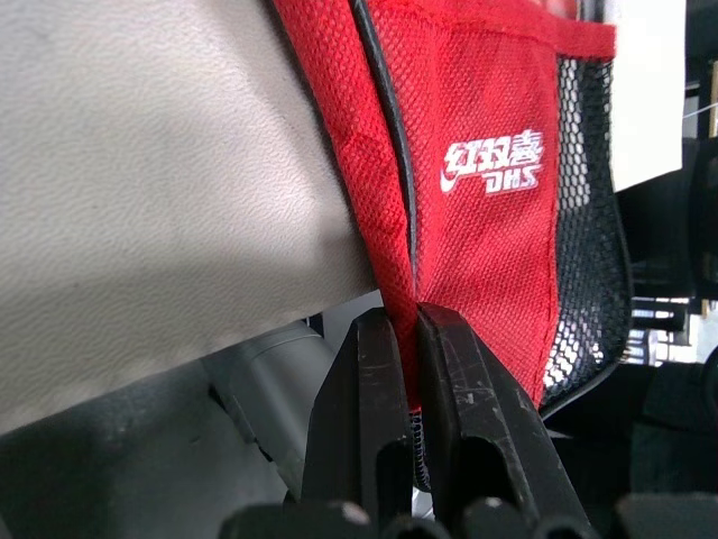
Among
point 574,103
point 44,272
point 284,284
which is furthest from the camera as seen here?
point 574,103

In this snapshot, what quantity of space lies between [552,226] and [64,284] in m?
0.132

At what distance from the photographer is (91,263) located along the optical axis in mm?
71

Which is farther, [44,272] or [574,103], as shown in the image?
[574,103]

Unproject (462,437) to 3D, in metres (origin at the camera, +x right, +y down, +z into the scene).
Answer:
(0.014, 0.023, 0.060)

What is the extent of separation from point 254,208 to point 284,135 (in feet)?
0.054

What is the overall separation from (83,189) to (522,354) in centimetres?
11.7

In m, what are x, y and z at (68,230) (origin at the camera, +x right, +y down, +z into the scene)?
(-0.045, -0.006, 0.068)

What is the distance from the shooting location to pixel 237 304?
3.36 inches

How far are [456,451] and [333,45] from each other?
6.8 centimetres

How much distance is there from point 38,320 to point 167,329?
1.9 centimetres

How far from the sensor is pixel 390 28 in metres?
0.083

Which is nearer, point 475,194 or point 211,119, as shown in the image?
point 211,119

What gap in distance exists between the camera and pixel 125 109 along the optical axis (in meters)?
0.071

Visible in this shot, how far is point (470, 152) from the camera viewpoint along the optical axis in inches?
4.38

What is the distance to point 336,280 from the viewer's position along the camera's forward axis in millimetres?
102

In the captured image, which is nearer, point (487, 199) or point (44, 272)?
point (44, 272)

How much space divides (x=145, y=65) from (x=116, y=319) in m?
0.042

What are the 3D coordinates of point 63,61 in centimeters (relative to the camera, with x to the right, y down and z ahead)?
(-4.4, -3.1, 6.4)

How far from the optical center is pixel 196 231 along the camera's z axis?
0.081 m

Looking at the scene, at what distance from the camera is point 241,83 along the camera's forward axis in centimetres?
8.3

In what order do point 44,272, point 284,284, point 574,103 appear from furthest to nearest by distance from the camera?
point 574,103
point 284,284
point 44,272

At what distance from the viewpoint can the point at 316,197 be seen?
0.097m
